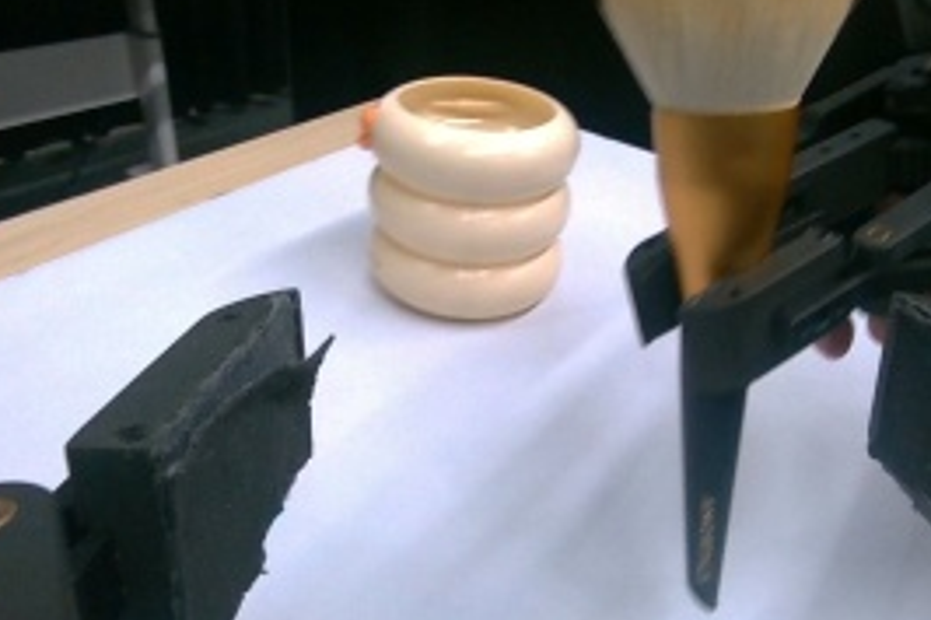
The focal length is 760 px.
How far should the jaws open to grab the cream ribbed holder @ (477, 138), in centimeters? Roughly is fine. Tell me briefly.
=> Somewhere near 10 centimeters.
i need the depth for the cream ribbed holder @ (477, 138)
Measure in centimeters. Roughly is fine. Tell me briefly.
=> The depth is 33 centimeters.
